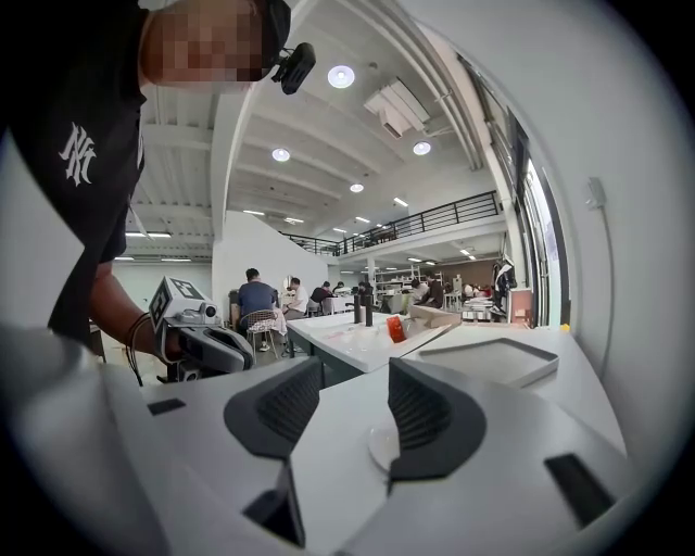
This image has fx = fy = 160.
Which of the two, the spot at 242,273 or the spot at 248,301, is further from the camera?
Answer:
spot at 242,273
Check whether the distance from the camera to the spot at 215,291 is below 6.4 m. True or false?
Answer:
True.
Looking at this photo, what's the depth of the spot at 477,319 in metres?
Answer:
2.89
